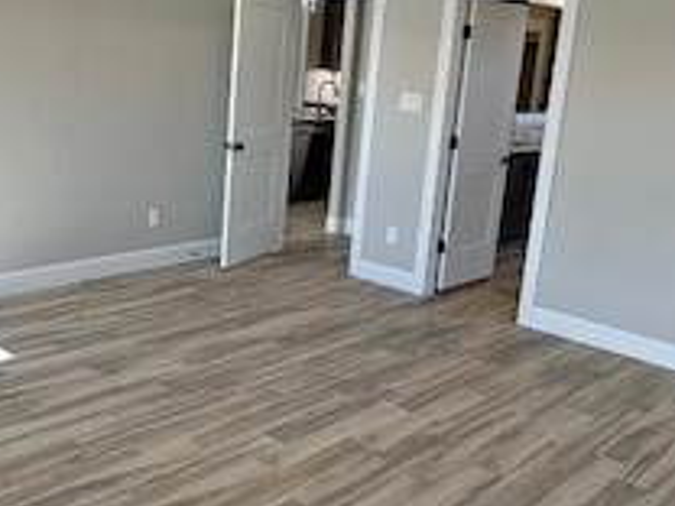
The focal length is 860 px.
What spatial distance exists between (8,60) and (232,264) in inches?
89.1

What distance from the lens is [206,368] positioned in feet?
14.6

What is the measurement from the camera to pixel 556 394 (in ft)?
15.0

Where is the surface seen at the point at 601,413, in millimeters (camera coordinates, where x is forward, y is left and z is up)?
(4395, -1279, -789)

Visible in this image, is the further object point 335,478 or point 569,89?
point 569,89

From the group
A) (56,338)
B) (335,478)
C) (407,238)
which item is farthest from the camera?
(407,238)

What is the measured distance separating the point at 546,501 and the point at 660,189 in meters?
2.33

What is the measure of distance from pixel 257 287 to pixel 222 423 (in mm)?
2280

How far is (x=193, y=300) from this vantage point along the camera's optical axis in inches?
220

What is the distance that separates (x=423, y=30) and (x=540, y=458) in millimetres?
3237

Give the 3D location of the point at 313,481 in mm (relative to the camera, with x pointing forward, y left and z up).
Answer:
(3411, 112, -902)

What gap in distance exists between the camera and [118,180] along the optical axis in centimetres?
587

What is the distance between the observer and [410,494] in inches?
134

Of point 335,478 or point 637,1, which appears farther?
point 637,1

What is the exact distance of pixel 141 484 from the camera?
3234 millimetres

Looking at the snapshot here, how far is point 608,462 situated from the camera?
152 inches

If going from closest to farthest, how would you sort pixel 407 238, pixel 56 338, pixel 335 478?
pixel 335 478, pixel 56 338, pixel 407 238

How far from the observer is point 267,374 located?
4.46 metres

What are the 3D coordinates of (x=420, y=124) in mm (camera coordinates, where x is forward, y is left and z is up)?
(6114, -553, 907)

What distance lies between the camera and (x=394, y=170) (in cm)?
629

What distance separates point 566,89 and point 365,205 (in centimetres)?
177

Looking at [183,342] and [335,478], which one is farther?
[183,342]

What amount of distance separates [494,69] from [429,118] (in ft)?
2.04
